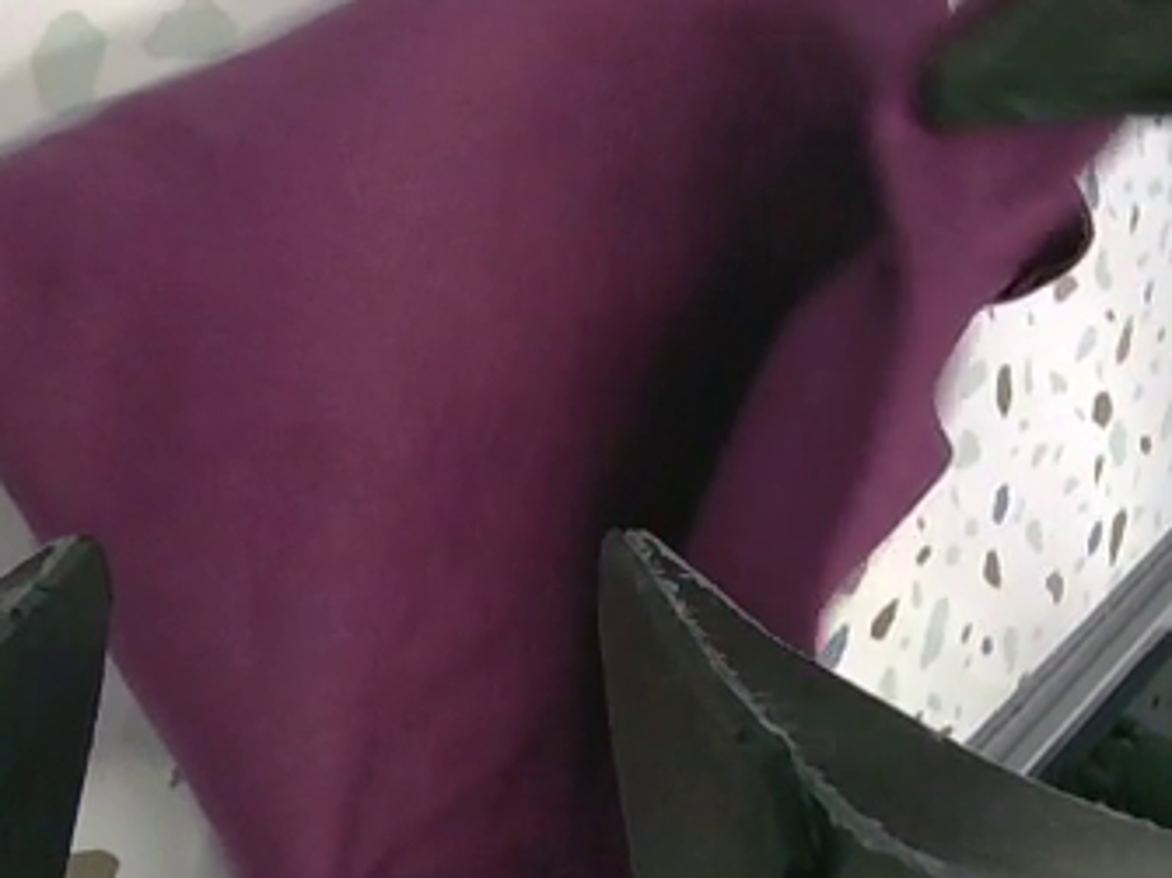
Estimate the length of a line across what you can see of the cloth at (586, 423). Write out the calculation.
True size ~ 18.2 cm
Edges: (137, 695), (1071, 130)
Size in the image = sqrt((1071 - 137)**2 + (695 - 130)**2) = 1092 px
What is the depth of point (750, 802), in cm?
8.8
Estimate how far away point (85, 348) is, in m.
0.205
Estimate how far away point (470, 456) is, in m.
0.234
